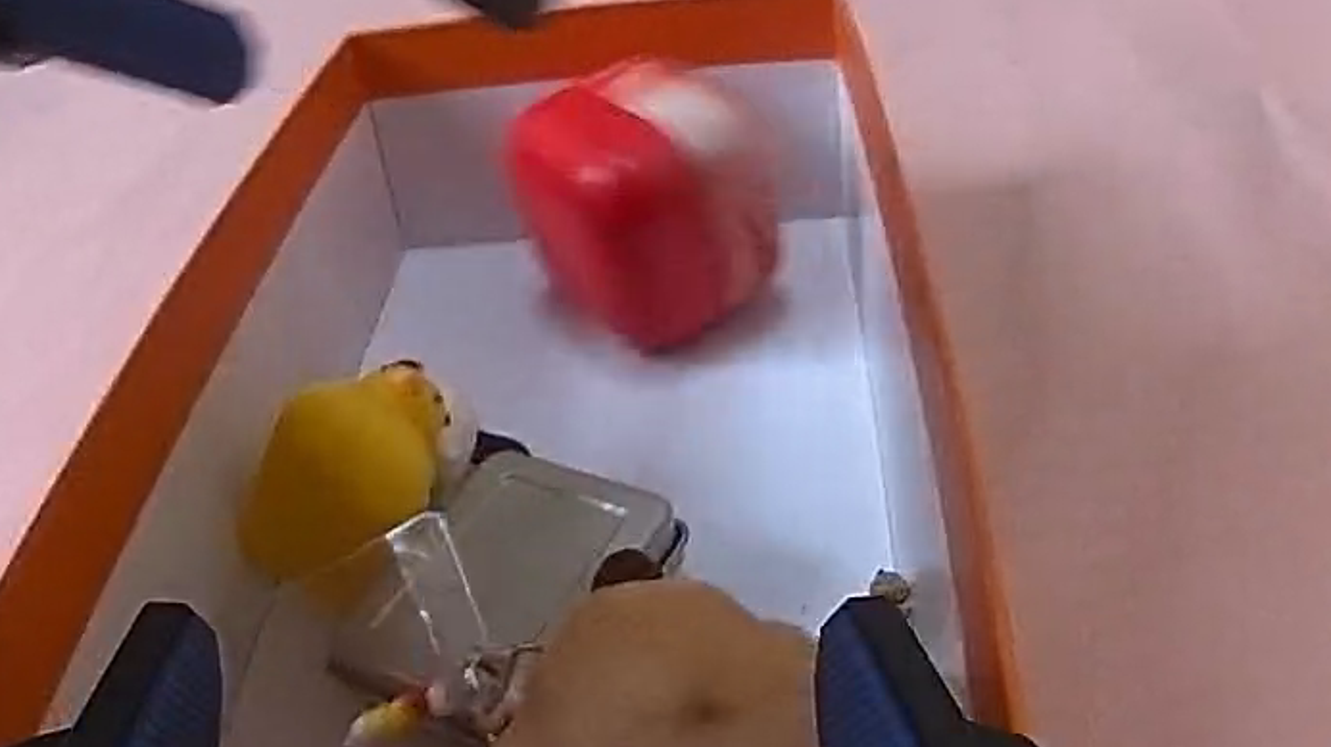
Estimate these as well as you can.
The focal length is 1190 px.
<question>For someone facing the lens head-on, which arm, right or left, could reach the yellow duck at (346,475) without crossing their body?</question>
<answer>right</answer>
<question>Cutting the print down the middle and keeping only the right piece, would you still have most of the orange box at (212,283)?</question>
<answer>no</answer>
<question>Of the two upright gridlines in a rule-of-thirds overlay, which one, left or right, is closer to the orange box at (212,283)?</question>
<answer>left</answer>
